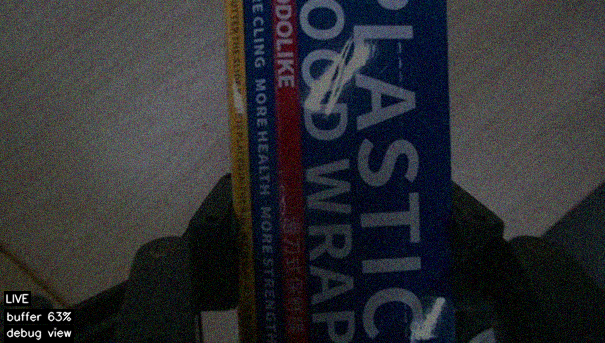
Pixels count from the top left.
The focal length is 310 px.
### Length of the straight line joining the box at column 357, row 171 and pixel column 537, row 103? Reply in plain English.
The segment joining the box at column 357, row 171 and pixel column 537, row 103 has a length of 23.0 cm.

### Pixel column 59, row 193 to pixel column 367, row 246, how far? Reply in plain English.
The direct distance between pixel column 59, row 193 and pixel column 367, row 246 works out to 20.0 cm.

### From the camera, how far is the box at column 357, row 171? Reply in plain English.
The box at column 357, row 171 is at a depth of 7.7 cm.

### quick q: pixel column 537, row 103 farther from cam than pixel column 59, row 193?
Yes

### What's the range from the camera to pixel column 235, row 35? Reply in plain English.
Measured from the camera, pixel column 235, row 35 is 7.5 cm away.

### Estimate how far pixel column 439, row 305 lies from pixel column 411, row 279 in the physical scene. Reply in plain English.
distance from pixel column 411, row 279 to pixel column 439, row 305 is roughly 1.0 cm

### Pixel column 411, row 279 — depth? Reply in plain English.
The scene depth at pixel column 411, row 279 is 7.8 cm.

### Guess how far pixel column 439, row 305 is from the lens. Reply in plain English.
Pixel column 439, row 305 has a depth from the camera of 7.9 cm.

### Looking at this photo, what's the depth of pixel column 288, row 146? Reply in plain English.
Measured from the camera, pixel column 288, row 146 is 7.6 cm away.

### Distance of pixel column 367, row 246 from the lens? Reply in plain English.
Looking through the camera, pixel column 367, row 246 is about 7.7 cm away.

